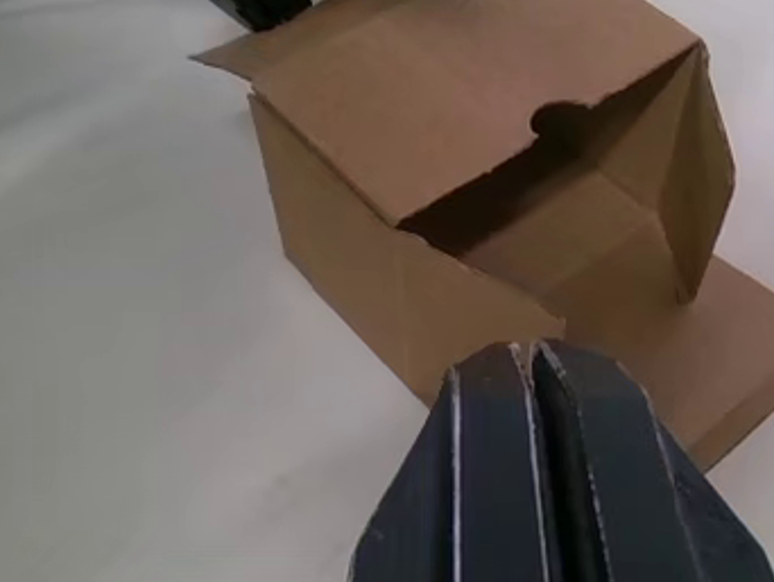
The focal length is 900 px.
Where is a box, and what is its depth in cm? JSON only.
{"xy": [494, 146], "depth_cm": 20.6}
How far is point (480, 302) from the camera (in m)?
0.199
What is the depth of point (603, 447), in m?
0.072
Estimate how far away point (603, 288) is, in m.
0.266
